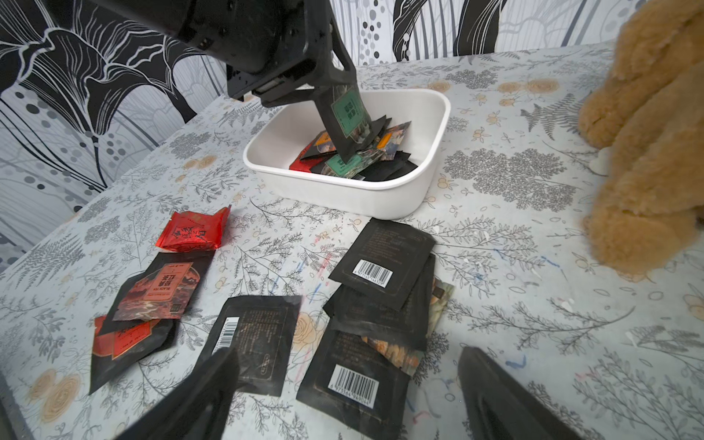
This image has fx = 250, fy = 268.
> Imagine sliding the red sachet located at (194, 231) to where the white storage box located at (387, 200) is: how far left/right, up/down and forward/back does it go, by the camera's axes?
right: 233 millimeters; up: 31 millimeters; back: 71 millimeters
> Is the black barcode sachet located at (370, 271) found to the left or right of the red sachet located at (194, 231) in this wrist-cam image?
right
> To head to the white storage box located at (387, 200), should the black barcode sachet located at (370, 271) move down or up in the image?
up
